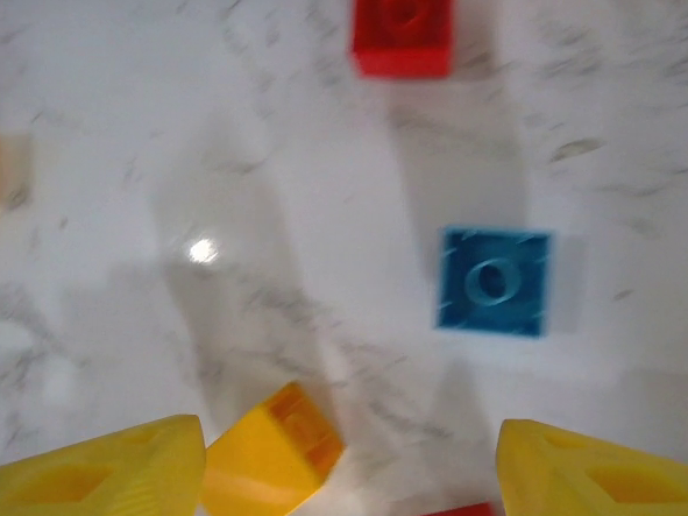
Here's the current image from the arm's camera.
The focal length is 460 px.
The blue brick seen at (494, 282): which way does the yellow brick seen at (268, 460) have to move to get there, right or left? right
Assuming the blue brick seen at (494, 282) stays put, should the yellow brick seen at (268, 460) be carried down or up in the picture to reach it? up
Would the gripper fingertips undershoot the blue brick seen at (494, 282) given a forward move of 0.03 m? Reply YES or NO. YES
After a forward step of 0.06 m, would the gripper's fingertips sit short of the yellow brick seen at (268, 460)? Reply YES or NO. NO
